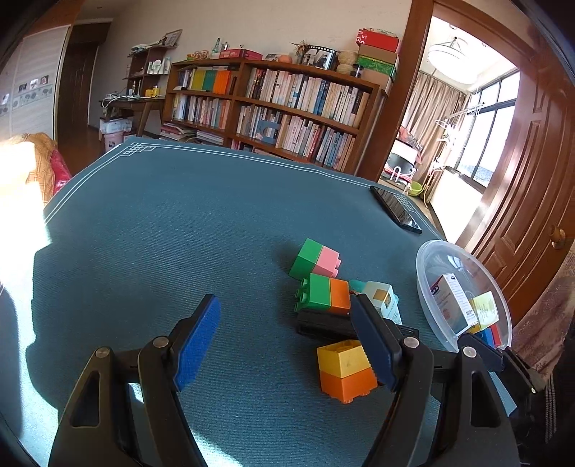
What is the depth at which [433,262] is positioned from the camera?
0.929 ft

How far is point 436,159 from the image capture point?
3.464 metres

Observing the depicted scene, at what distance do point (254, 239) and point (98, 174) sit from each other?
307 millimetres

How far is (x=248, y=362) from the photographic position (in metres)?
0.145

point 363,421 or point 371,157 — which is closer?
point 363,421

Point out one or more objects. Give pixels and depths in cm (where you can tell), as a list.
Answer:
- green-orange block (323, 297): 17.5 cm
- clear bowl (424, 284)
- green-pink block (315, 258): 20.9 cm
- bookshelf (273, 111): 113.7 cm
- yellow-orange block (346, 370): 12.2 cm
- black phone (395, 213): 41.9 cm

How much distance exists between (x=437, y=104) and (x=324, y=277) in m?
5.145

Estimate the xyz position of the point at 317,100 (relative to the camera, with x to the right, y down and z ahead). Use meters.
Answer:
(0.179, -0.742, 1.000)

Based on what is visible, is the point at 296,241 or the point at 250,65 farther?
the point at 250,65

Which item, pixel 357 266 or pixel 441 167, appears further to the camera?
pixel 441 167

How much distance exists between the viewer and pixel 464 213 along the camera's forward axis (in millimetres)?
2209

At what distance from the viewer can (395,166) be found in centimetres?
257.5

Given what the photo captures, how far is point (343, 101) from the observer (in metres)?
0.942

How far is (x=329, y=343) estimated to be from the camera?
17.3cm

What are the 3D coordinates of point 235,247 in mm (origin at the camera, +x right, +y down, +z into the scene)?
(-52, 8, 235)

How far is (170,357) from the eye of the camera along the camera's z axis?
0.064 meters

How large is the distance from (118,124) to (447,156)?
17.621 feet

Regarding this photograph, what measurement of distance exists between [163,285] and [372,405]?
0.205m
